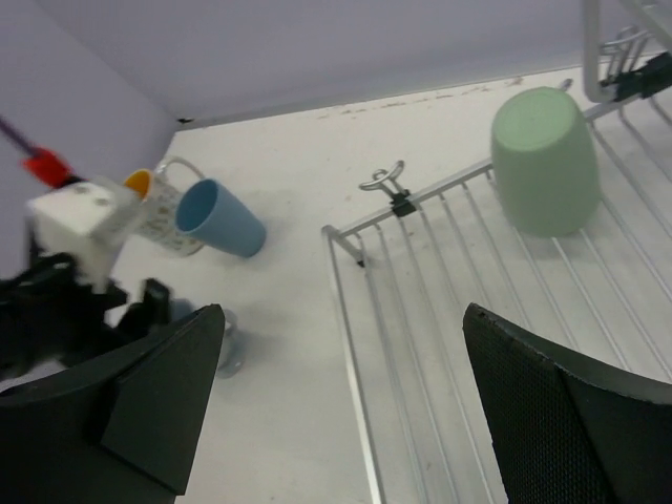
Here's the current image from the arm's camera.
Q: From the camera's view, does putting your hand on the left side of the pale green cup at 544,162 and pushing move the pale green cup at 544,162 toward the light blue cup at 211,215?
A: No.
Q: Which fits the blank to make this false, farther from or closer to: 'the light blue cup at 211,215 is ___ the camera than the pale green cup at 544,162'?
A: Closer to.
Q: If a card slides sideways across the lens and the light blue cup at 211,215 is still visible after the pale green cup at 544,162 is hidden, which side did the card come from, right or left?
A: Right.
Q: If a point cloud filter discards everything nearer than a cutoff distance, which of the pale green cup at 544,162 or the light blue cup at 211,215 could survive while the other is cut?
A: The light blue cup.
